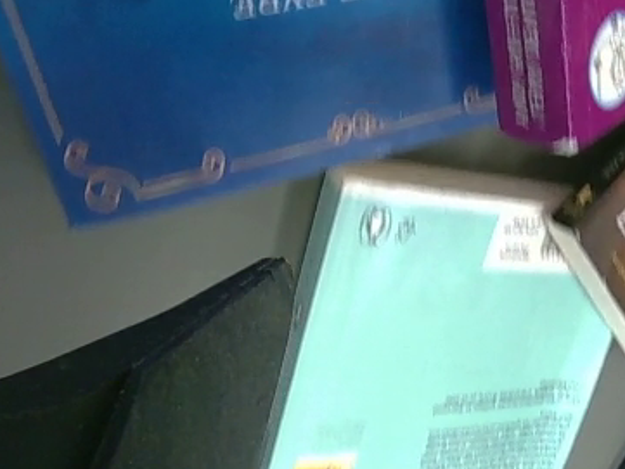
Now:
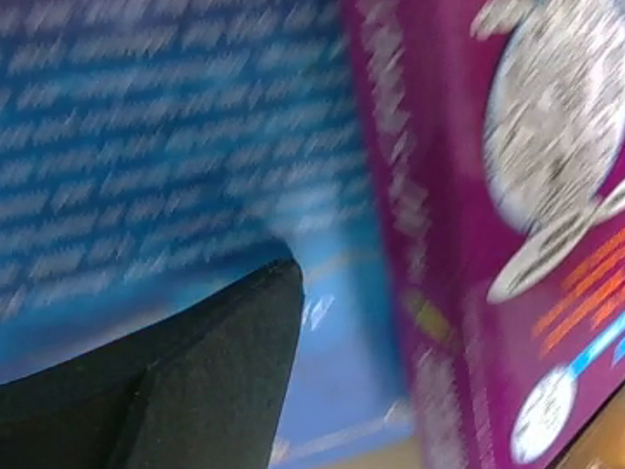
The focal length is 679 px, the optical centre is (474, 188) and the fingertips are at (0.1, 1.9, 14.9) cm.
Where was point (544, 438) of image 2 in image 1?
[615, 90]
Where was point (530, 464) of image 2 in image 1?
[603, 111]
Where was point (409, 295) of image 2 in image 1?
out of view
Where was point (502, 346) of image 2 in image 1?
out of view
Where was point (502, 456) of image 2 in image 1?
[581, 78]
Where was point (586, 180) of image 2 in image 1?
out of view
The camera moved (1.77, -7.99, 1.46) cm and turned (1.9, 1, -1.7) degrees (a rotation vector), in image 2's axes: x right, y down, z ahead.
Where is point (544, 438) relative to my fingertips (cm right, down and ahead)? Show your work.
Match in image 1: (615, 90)
Lens distortion: small
Corrected for the turn = (615, 90) rotated by (-1.9, -1, 1.7) degrees = (605, 117)
Shift in y = 117 - 438 = -321 px
Pixels from centre = 117 - 188 = -71 px
Depth = (focal length * move down - pixels from centre * move ahead) / shift = (679 * (-7.99) - (-71) * 1.46) / (-321) = (-5425.21 - (-103.66)) / (-321) = -5321.55 / (-321) = 16.6 cm
Right of the camera = (x - centre x) * depth / focal length = (544 - 474) * 16.6 / 679 = 1.7 cm
Down from the camera = (y - centre y) * depth / focal length = (438 - 188) * 16.6 / 679 = 6.1 cm
From the fingertips = (right, down, depth) - fingertips = (1.7, 6.1, 16.6) - (0.1, 1.9, 14.9) = (1.6, 4.2, 1.7) cm
Between the fingers? no
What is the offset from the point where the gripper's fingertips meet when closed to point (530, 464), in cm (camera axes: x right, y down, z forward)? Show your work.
Match in image 1: (603, 111)
Lens distortion: small
Corrected for the turn = (603, 111) rotated by (-1.9, -1, 1.7) degrees = (592, 138)
Shift in y = 138 - 464 = -326 px
Pixels from centre = 138 - 188 = -50 px
Depth = (focal length * move down - pixels from centre * move ahead) / shift = (679 * (-7.99) - (-50) * 1.46) / (-326) = (-5425.21 - (-73)) / (-326) = -5352.21 / (-326) = 16.4 cm
Right of the camera = (x - centre x) * depth / focal length = (530 - 474) * 16.4 / 679 = 1.4 cm
Down from the camera = (y - centre y) * depth / focal length = (464 - 188) * 16.4 / 679 = 6.7 cm
From the fingertips = (right, down, depth) - fingertips = (1.4, 6.7, 16.4) - (0.1, 1.9, 14.9) = (1.3, 4.8, 1.5) cm
Between the fingers? no
